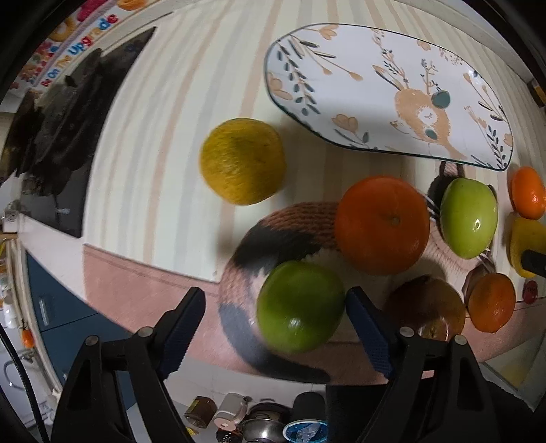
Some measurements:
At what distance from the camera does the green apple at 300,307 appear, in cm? 10.5 cm
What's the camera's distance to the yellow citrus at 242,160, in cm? 11.0 cm
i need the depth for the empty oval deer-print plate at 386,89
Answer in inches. 5.5 in
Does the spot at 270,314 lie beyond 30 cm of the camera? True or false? False
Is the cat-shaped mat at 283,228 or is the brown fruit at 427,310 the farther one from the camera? The cat-shaped mat
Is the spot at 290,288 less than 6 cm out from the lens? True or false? False
